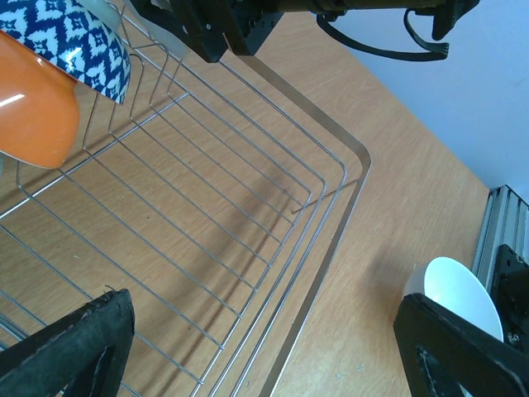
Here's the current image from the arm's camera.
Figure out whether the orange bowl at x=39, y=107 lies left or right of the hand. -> left
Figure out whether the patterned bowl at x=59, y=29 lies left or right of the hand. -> left
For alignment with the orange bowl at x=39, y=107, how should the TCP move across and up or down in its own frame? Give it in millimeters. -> left 141, then up 34
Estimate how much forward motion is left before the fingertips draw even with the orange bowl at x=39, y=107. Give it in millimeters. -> 130
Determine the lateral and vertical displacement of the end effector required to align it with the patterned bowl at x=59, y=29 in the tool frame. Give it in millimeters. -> left 130, then up 78
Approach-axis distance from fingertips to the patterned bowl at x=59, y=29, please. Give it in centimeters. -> 15.3
